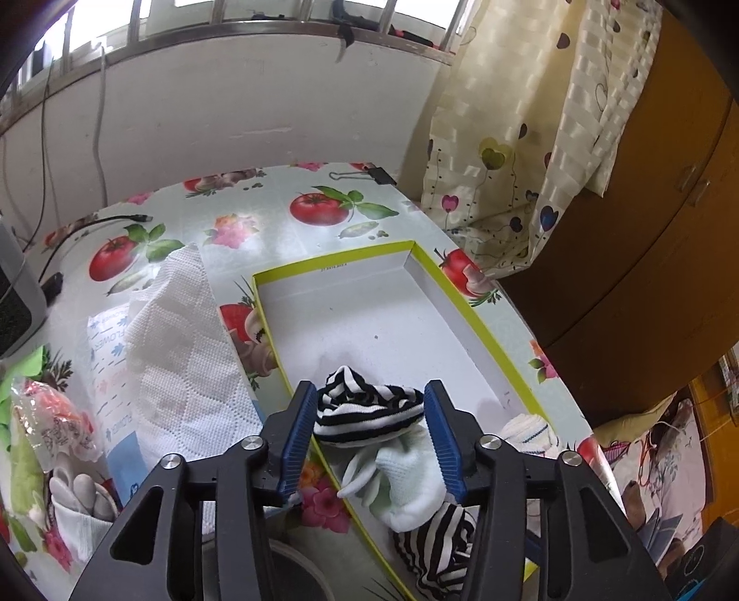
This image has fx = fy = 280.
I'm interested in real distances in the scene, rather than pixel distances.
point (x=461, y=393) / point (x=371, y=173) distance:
32.8 centimetres
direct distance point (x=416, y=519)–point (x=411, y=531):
3.3 centimetres
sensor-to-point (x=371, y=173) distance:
38.4 centimetres
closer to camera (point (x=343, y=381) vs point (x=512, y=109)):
Point (x=343, y=381)
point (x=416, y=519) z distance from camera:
10.7 centimetres
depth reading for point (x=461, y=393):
20.8 centimetres
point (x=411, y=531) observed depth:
12.6 centimetres
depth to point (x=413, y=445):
12.8 centimetres
